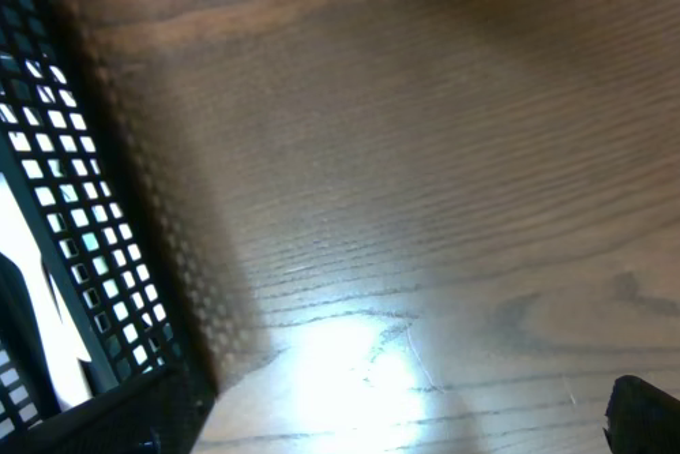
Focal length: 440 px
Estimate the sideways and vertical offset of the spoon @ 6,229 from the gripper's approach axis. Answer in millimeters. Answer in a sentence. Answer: Aligning the claw with the spoon @ 6,229 in the gripper frame takes 230 mm left and 28 mm down.
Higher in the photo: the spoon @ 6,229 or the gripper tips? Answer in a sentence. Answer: In the photo, the spoon @ 6,229 appears higher than the gripper tips.
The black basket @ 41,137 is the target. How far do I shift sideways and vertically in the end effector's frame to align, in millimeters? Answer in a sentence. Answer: The alignment correction needed for the black basket @ 41,137 in the end effector's frame is 163 mm left and 32 mm up.
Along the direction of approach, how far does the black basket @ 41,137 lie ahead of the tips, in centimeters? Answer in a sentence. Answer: Ignoring sideways offset, the black basket @ 41,137 is ahead of the fingertips along the approach axis by 12.9 cm.
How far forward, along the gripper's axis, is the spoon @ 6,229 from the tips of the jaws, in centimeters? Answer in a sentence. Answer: The remaining forward travel before the fingers are even with the spoon @ 6,229 is 16.3 cm.
